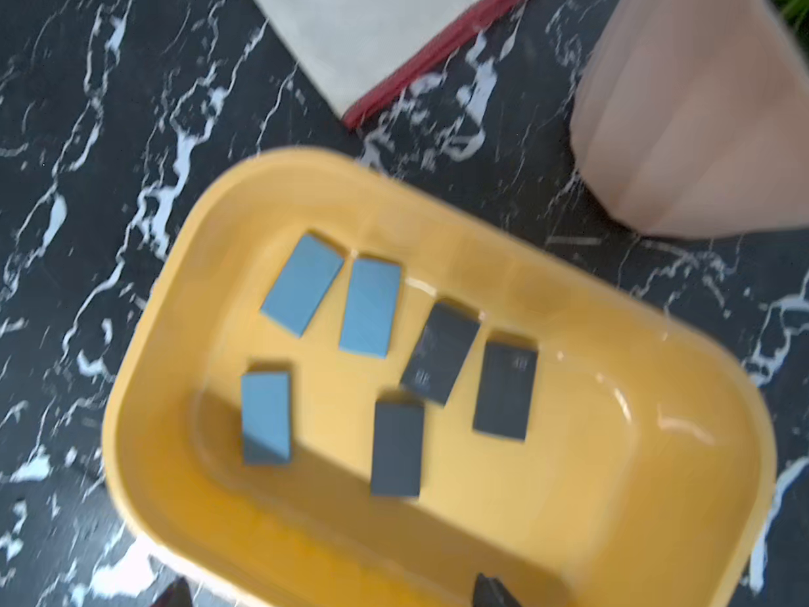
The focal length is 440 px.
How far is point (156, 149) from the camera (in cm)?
24.1
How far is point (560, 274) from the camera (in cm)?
16.6
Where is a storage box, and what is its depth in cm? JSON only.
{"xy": [613, 497], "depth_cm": 22.4}
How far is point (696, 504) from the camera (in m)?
0.185
